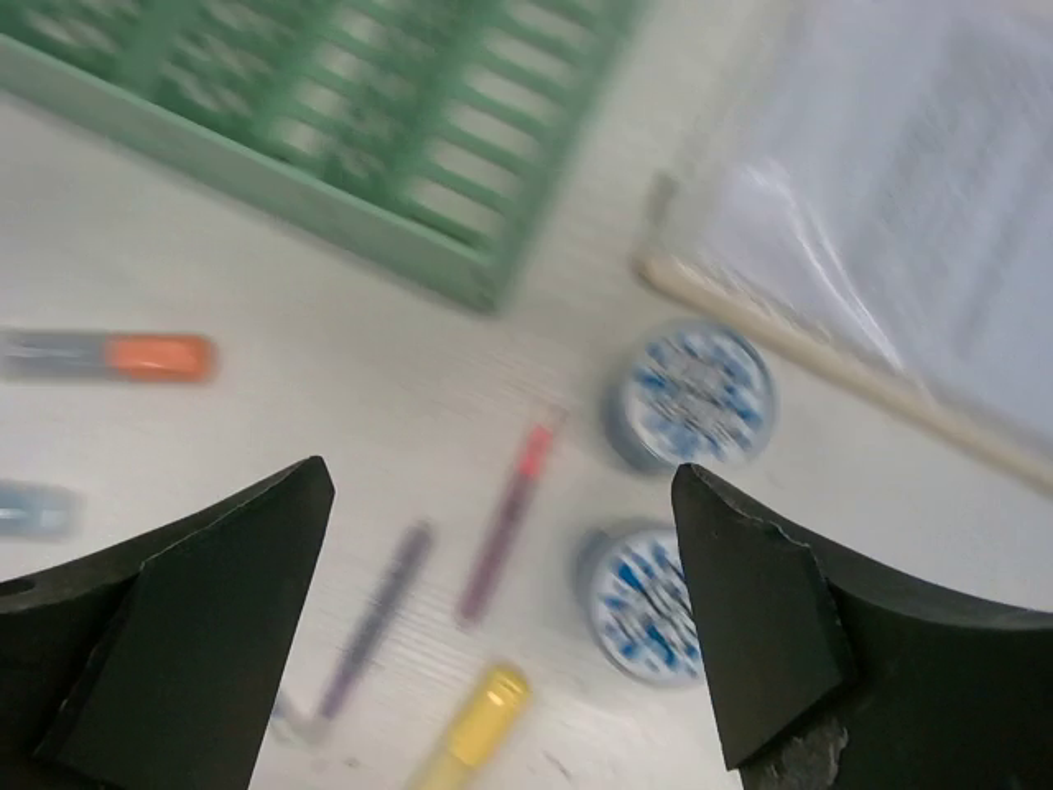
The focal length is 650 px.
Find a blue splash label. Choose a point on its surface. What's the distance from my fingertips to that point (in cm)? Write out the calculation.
Where the fingertips would meet: at (499, 476), depth ~ 14.9 cm
Blue splash label: at (700, 395), depth ~ 26.7 cm
Ahead = object depth - fingertip depth = 26.7 - 14.9 = 11.8 cm
Right of the fingertips ~ 7.8 cm
Down from the fingertips ~ -2.0 cm
Total distance = sqrt(ahead**2 + right**2 + down**2) = sqrt(11.8**2 + 7.8**2 + (-2.0)**2) = 14.3 cm
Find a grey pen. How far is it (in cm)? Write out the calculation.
Pixel: (415, 547)
Edge pixels: (313, 739), (427, 524)
Size in the image = sqrt((427 - 313)**2 + (739 - 524)**2) = 243 px
True size ~ 12.0 cm
Depth = focal length * true size / size in the image = 650 * 12.0 / 243 = 32.1 cm
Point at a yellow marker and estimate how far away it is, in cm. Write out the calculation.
Pixel: (499, 698)
Edge pixels: (452, 721), (494, 750)
Size in the image = sqrt((494 - 452)**2 + (750 - 721)**2) = 51 px
True size ~ 2.4 cm
Depth = focal length * true size / size in the image = 650 * 2.4 / 51 = 30.6 cm
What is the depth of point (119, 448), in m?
0.332
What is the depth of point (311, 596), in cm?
32.5
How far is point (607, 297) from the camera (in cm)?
34.2
